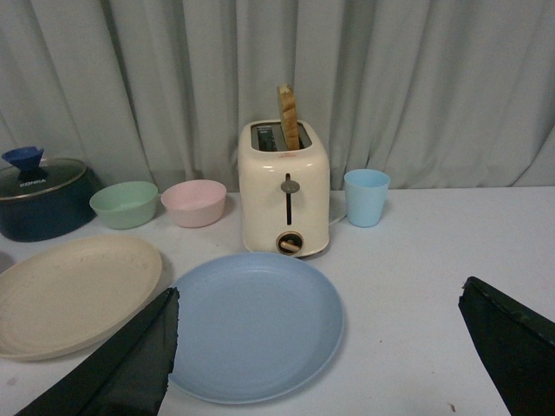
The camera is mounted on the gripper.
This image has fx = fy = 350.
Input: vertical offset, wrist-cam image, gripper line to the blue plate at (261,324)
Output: 258 millimeters down relative to the gripper axis.
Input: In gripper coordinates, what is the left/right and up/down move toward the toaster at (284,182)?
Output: Move 1 millimeter left and 124 millimeters down.
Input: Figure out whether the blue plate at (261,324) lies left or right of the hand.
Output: The answer is left.
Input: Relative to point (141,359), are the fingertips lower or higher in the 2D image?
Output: The fingertips are higher in the 2D image.
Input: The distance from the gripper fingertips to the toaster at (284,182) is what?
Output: roughly 359 millimeters
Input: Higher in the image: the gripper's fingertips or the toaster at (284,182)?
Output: In the image, the toaster at (284,182) appears higher than the gripper's fingertips.
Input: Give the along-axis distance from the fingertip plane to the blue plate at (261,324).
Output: Roughly 218 millimeters.
